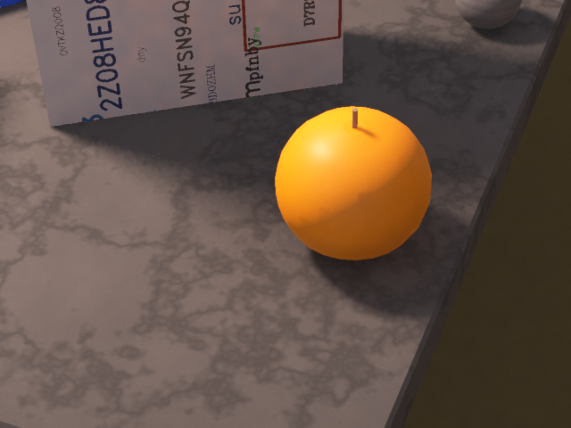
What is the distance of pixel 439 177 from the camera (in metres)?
0.635

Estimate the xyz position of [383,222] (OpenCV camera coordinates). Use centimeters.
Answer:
(4.4, 0.4, 55.1)

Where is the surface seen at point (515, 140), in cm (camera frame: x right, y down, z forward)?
(12.8, -4.1, 68.1)

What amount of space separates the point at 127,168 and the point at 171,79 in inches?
2.30

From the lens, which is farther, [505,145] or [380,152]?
[505,145]

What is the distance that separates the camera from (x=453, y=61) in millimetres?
711

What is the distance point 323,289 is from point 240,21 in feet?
0.536

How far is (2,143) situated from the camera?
66.3 centimetres

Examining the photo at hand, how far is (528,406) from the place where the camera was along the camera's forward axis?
56.13 inches

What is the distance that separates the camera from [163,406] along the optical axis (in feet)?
1.731

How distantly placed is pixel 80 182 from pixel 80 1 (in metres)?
0.093

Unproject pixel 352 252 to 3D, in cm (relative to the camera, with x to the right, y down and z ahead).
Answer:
(3.1, 1.8, 56.3)

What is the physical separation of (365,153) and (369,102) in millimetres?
141

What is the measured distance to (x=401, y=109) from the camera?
678mm

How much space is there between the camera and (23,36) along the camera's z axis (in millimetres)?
738

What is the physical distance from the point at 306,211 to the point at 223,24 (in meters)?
0.146

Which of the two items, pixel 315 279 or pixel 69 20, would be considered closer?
pixel 315 279

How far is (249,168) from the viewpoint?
64.3 cm

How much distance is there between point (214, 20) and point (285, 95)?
6.6 centimetres

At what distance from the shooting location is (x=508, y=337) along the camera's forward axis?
150.5 centimetres

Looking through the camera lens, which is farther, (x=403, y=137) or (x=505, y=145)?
(x=505, y=145)
